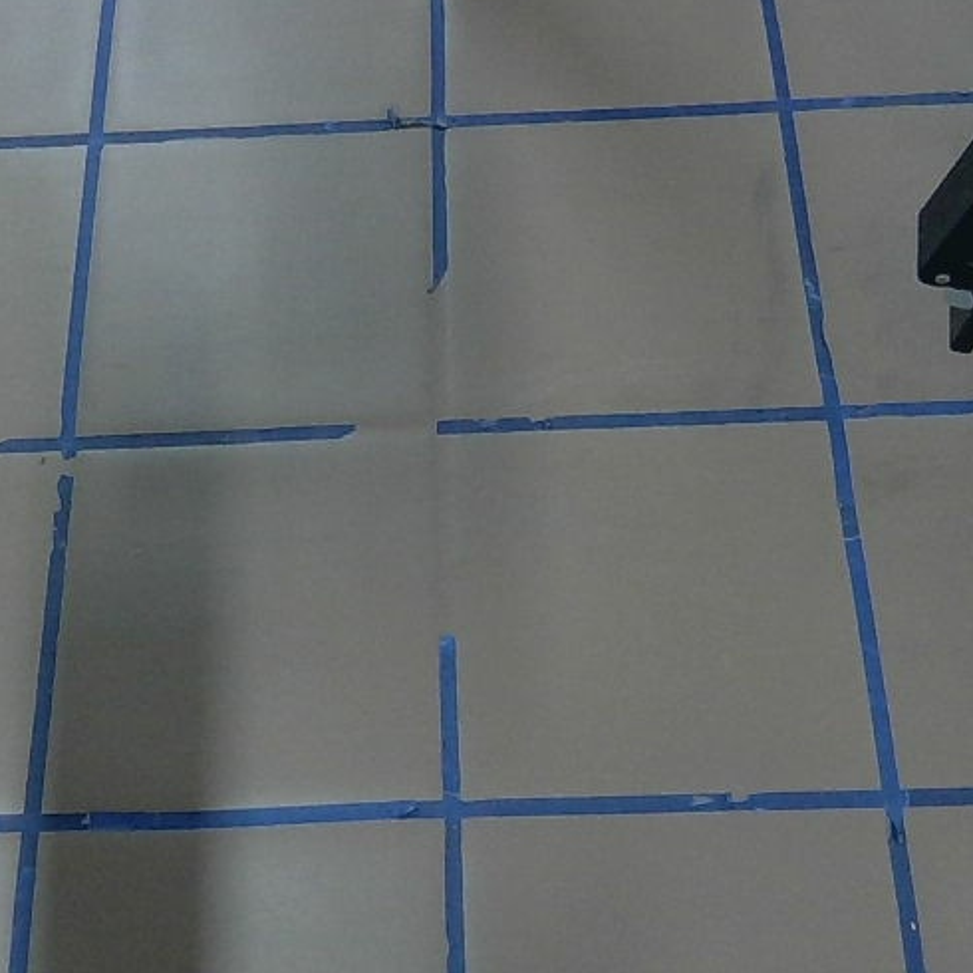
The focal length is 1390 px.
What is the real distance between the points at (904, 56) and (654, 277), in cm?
26.1
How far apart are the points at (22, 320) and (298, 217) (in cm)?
19.9
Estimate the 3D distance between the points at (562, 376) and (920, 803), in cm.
33.0
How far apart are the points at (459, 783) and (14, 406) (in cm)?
37.8
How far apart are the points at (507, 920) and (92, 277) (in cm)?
49.8
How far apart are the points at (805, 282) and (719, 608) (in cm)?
23.3
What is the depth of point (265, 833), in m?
0.786
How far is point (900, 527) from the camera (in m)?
0.837
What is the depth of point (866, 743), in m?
0.790
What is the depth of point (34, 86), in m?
1.018
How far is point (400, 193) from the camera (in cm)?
95.7
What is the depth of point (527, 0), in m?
1.028
